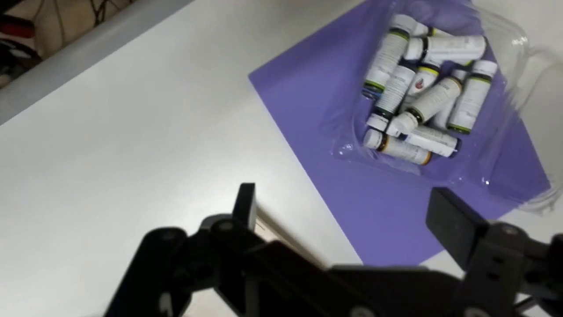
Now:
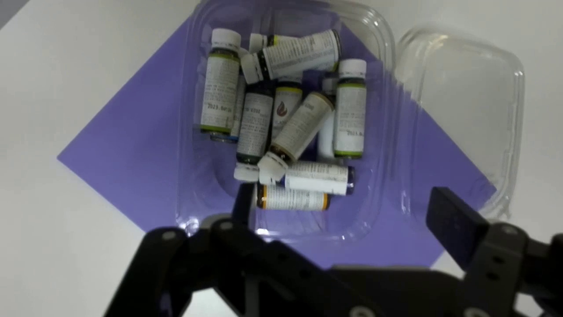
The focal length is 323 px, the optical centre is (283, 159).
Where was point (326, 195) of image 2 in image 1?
[429, 154]
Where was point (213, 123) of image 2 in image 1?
[378, 81]
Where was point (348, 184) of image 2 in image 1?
[454, 149]
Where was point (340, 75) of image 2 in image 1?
[473, 71]
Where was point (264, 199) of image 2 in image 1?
[384, 145]
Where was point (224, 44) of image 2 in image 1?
[404, 27]
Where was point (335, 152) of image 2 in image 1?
[449, 125]
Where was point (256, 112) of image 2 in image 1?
[401, 81]
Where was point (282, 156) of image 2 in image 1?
[417, 117]
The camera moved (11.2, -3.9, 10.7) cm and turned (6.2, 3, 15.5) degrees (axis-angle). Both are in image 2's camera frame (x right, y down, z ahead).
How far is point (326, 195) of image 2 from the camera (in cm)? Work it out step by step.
Same point in image 1: (429, 154)
Lens distortion: small
Corrected for the turn = (429, 154) rotated by (-6.2, -3, -15.5) degrees = (407, 153)
Shift in x = 407 − 326 = 81 px
Pixels from centre = 407 − 283 = 124 px
Depth = (focal length × move right − pixels from centre × move ahead) / shift = (323 × 11.2 − 124 × 10.7) / 81 = (3617.6 − 1326.8) / 81 = 2290.8 / 81 = 28.3 cm
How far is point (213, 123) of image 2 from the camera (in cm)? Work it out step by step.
Same point in image 1: (378, 81)
Lens distortion: small
Corrected for the turn = (378, 81) rotated by (-6.2, -3, -15.5) degrees = (339, 98)
Shift in x = 339 − 213 = 126 px
Pixels from centre = 339 − 283 = 56 px
Depth = (focal length × move right − pixels from centre × move ahead) / shift = (323 × 11.2 − 56 × 10.7) / 126 = (3617.6 − 599.2) / 126 = 3018.4 / 126 = 24.0 cm
